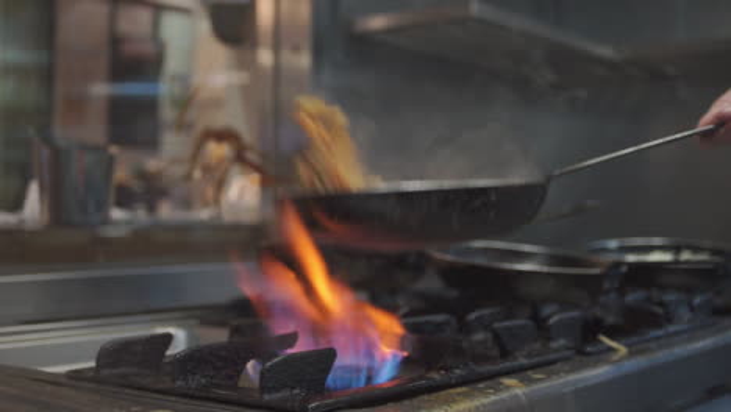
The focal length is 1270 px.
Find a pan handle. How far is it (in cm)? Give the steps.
Location: (633, 150)
Edge pixels: (552, 174), (722, 125)
Apparent size = sqrt((722 - 552)^2 + (174 - 125)^2) = 177 px
Actual size: about 17.8 cm
Depth = focal length * actual size / apparent size = 1270 * 17.8 / 177 = 127.7 cm
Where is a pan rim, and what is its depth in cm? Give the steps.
Location: (428, 186)
Edge pixels: (291, 192), (547, 180)
Apparent size = sqrt((547 - 291)^2 + (192 - 180)^2) = 256 px
Actual size: about 29.9 cm
Depth = focal length * actual size / apparent size = 1270 * 29.9 / 256 = 148.3 cm
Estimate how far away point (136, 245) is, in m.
1.969
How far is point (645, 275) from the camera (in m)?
1.612
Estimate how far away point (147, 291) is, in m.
1.711
